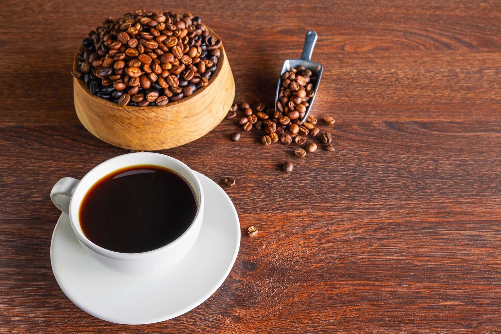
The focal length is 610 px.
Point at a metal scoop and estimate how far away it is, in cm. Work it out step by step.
Location: (306, 64)
Edge pixels: (301, 119), (311, 30)
Apparent size = √((311 - 301)² + (119 - 30)²) = 90 px
Physical size ≈ 9.7 cm
Depth = focal length · physical size / apparent size = 610 · 9.7 / 90 = 65.7 cm
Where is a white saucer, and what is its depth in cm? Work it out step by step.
Location: (157, 287)
Edge pixels: (64, 292), (238, 245)
Apparent size = √((238 - 64)² + (292 - 245)²) = 180 px
Physical size ≈ 14.0 cm
Depth = focal length · physical size / apparent size = 610 · 14.0 / 180 = 47.4 cm
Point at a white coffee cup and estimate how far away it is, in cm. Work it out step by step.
Location: (130, 262)
Edge pixels: (55, 185), (195, 239)
Apparent size = √((195 - 55)² + (239 - 185)²) = 150 px
Physical size ≈ 11.4 cm
Depth = focal length · physical size / apparent size = 610 · 11.4 / 150 = 46.4 cm
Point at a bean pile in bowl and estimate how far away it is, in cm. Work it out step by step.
Location: (148, 58)
Edge pixels: (71, 72), (219, 49)
Apparent size = √((219 - 71)² + (72 - 49)²) = 150 px
Physical size ≈ 13.6 cm
Depth = focal length · physical size / apparent size = 610 · 13.6 / 150 = 55.3 cm
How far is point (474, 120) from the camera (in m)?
0.63
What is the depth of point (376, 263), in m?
0.52
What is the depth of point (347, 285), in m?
0.51
